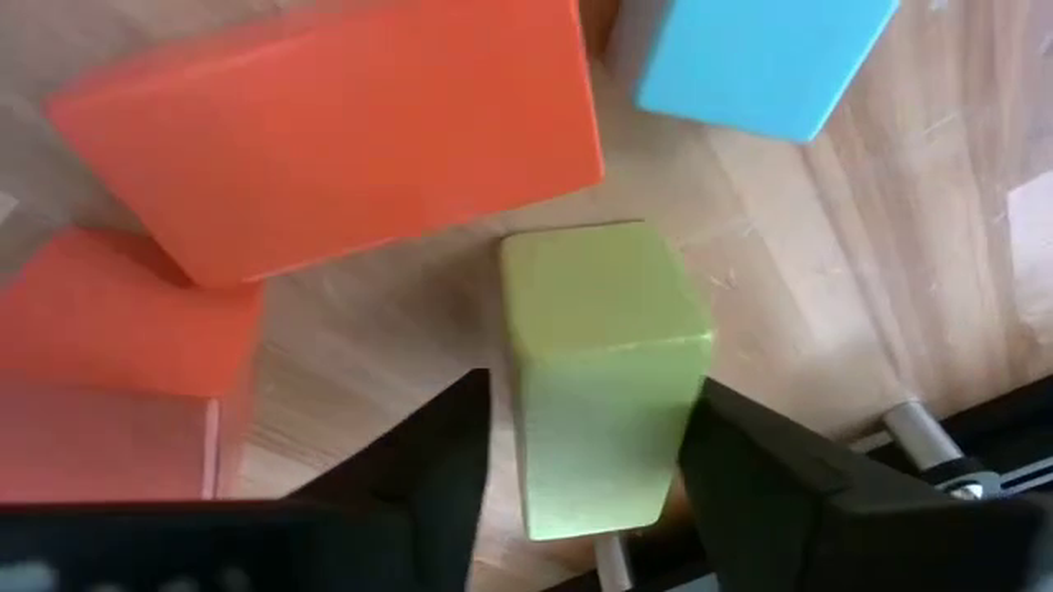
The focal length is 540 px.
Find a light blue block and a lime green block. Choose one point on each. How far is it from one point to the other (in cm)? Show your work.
Light blue block: at (760, 58), depth ≈ 6.6 cm
Lime green block: at (601, 370), depth ≈ 7.7 cm
Offset in the image plane ≈ 4.4 cm
Depth offset = 7.7 - 6.6 = 1.1 cm
Total distance = sqrt(offset in the image plane^2 + depth offset^2) = sqrt(4.4^2 + 1.1^2) = 4.5 cm
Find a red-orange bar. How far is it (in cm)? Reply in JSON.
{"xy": [346, 132], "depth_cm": 6.4}
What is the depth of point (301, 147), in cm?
6.5
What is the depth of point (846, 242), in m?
0.111
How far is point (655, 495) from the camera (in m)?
0.106
